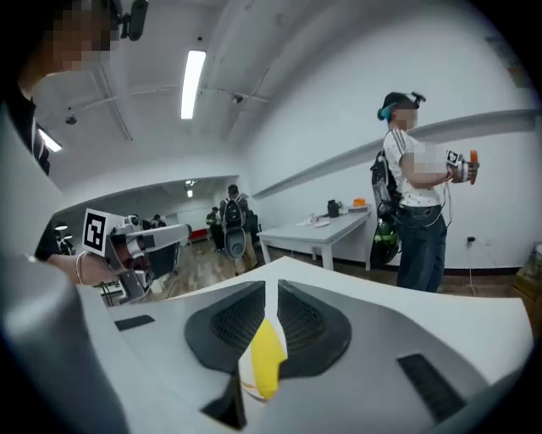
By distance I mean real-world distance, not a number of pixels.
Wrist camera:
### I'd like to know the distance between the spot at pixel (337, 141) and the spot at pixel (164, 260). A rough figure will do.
Just about 1.9 m.

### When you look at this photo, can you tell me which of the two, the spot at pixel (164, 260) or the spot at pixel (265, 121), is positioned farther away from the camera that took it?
That's the spot at pixel (265, 121).

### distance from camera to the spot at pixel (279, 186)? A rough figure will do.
Roughly 2.6 m.

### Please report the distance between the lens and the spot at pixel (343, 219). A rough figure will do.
That's 1.2 m.

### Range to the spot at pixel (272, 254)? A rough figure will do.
Close to 2.9 m.

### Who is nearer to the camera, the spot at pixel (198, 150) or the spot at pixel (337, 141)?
It looks like the spot at pixel (337, 141) is nearer.

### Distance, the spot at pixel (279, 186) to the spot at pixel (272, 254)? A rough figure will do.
Around 1.5 m, point to point.

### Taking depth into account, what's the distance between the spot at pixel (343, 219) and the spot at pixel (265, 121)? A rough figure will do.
That's roughly 2.5 m.

